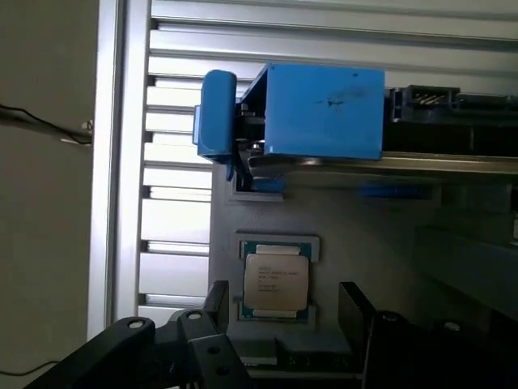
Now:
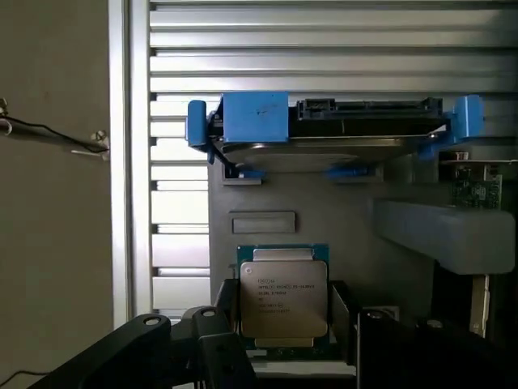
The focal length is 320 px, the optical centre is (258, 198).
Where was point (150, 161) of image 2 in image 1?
[143, 161]
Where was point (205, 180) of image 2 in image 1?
[208, 189]
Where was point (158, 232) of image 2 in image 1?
[147, 249]
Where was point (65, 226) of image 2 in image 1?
[51, 218]
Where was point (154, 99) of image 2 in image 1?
[153, 84]
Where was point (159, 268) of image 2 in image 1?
[146, 294]
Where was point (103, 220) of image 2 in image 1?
hidden
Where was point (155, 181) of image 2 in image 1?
[148, 187]
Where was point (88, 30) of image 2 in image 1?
[88, 11]
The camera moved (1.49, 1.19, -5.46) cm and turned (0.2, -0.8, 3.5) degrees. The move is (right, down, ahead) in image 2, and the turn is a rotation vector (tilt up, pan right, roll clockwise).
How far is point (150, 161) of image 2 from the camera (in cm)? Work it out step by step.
In image 1: (143, 161)
Lens distortion: small
Without the rotation = (143, 161) rotated by (-0.2, 0.8, -3.5) degrees = (146, 169)
Disparity in y = 169 - 161 = 8 px, too small to triangulate
Depth: about 28.0 cm
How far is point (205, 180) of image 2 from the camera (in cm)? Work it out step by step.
In image 1: (208, 189)
Lens distortion: small
Without the rotation = (208, 189) rotated by (-0.2, 0.8, -3.5) degrees = (212, 193)
Disparity in y = 193 - 180 = 13 px
Pixels from centre = 193 - 198 = -5 px
Depth = (focal length * move down - pixels from centre * move ahead) / disparity = (320 * 1.19 - (-5) * (-5.46)) / 13 = (380.8 - 27.3) / 13 = 353.5 / 13 = 27.2 cm
